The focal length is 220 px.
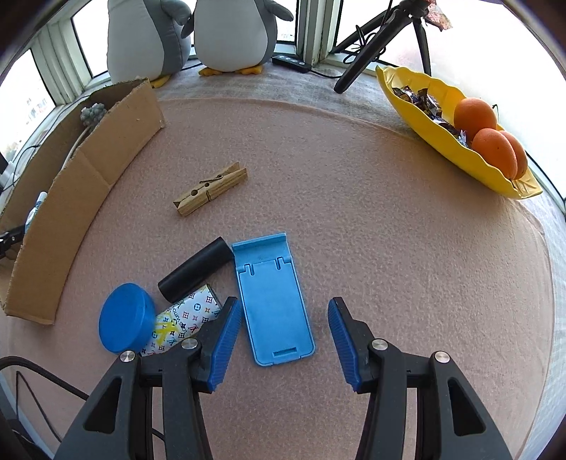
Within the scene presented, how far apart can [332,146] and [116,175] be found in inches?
8.20

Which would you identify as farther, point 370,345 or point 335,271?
point 335,271

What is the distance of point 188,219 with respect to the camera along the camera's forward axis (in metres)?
0.150

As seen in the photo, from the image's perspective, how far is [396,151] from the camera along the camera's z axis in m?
0.187

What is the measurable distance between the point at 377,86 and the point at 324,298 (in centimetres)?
33.2

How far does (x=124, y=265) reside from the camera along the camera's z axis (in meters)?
0.134

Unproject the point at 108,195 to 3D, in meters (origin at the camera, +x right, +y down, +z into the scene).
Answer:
(-0.171, -0.049, 0.158)

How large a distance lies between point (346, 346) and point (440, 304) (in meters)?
0.105

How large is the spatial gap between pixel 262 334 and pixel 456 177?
0.254 metres

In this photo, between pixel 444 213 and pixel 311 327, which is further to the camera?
pixel 444 213

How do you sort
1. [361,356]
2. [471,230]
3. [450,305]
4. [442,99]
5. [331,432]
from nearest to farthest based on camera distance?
[361,356] < [331,432] < [450,305] < [471,230] < [442,99]

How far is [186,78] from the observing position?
251mm

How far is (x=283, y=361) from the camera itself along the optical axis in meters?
0.113

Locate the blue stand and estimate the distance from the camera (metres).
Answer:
(272, 297), 0.128 metres

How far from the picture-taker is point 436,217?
0.523 ft

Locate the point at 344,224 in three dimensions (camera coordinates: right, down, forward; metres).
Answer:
(0.043, -0.016, 0.153)

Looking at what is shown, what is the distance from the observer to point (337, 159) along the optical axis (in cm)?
17.7

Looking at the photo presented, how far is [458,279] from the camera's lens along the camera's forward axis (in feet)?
0.454
